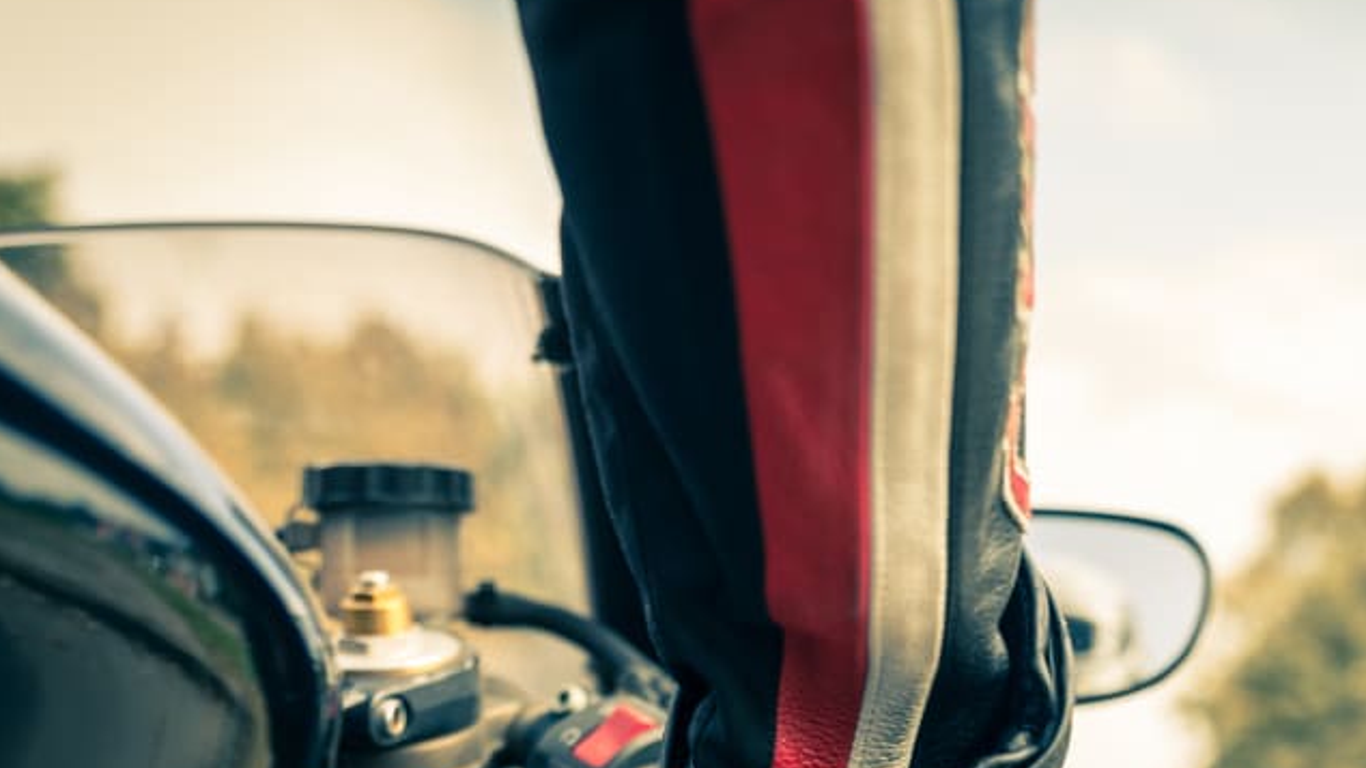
### Camera-to-windscreen range? Roughly is fine.
1.19 meters

### distance from camera to the point at (822,698)? Roughly is fine.
0.74 meters

### Quick check: how far is the point at (734,63) from the windscreen near (338,366)? Roughly is fine.
0.58 meters

